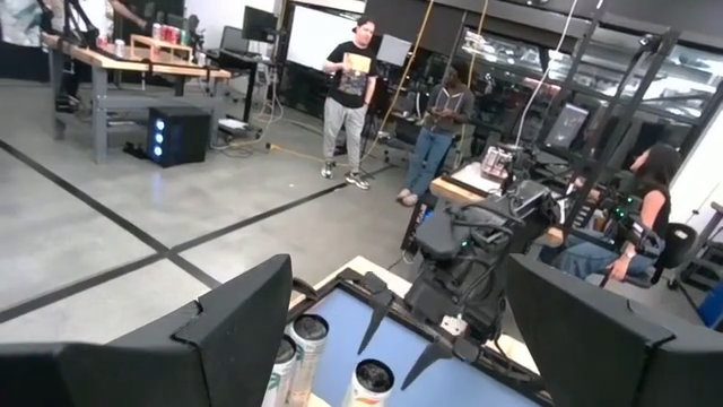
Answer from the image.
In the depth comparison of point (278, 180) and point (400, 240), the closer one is point (400, 240).
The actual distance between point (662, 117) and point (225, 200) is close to 3.85 metres.
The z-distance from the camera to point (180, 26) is 3.08 metres.
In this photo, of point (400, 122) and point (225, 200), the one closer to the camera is point (225, 200).
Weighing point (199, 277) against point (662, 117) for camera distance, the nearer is point (199, 277).
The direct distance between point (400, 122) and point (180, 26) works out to 2.34 metres.
